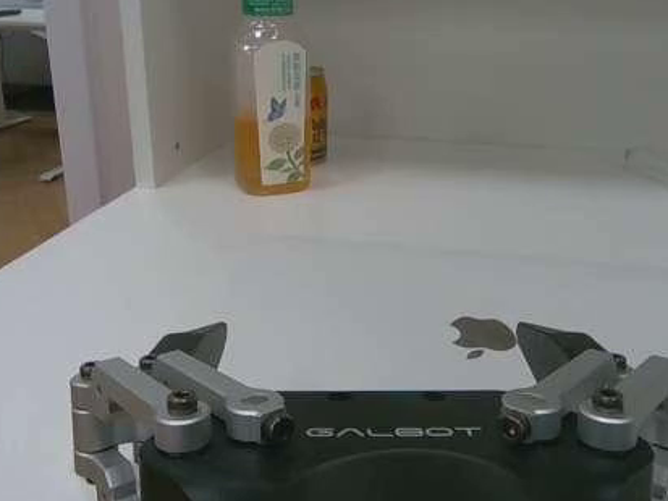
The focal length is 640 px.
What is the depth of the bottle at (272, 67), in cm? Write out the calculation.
True size ≈ 5.9 cm
Opposite edges: (235, 67), (308, 67)
Size in pixels = 308 - 235 = 73 px
Depth = focal length * true size / size in pixels = 640 * 5.9 / 73 = 51.7 cm
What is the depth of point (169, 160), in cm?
57.2
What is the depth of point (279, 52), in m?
0.50
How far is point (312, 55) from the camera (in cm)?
72.8
